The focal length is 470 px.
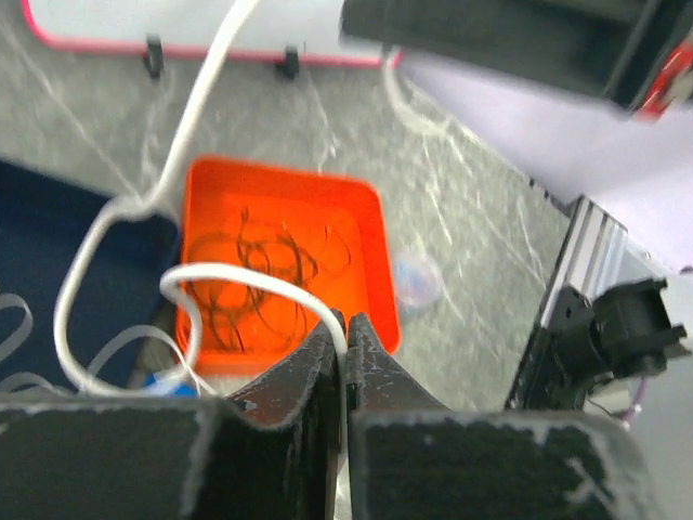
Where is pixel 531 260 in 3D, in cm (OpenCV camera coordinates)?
(24.2, 0.1, 60.2)

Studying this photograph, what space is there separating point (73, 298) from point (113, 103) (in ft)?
0.697

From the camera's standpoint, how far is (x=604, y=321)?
0.449m

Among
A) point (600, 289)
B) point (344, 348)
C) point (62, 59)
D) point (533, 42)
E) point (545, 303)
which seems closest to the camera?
point (344, 348)

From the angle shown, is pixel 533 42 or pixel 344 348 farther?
pixel 533 42

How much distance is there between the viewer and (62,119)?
449 millimetres

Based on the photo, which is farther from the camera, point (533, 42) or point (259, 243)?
point (259, 243)

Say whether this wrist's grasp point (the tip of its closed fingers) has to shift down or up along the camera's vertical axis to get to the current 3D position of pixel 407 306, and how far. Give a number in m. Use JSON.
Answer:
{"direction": "down", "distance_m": 0.025}

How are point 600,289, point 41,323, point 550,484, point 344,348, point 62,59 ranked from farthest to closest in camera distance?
point 600,289, point 62,59, point 41,323, point 344,348, point 550,484

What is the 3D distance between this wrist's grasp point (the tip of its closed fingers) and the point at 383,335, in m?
0.290

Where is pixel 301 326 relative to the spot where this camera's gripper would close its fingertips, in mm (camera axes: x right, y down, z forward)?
(-42, 44, 289)

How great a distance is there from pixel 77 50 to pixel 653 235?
2.619 feet

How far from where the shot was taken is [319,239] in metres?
0.491

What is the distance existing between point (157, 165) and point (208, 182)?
58mm

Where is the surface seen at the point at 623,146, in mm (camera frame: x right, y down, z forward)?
(387, -158, 634)

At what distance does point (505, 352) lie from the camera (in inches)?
20.33

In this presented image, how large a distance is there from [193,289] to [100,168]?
14.7cm

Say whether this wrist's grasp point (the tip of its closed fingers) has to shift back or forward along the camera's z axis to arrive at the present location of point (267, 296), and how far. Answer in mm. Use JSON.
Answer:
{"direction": "forward", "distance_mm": 290}

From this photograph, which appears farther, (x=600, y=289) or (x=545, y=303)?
(x=600, y=289)

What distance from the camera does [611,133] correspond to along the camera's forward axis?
0.631 m

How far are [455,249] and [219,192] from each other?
0.278 meters

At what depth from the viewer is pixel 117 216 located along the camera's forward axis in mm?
395

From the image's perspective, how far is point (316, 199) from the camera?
499mm

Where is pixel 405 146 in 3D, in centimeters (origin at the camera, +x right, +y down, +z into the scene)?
(7.8, -14.8, 61.0)

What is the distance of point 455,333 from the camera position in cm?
50.4

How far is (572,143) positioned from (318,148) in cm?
38.3

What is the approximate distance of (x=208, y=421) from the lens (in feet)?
0.110
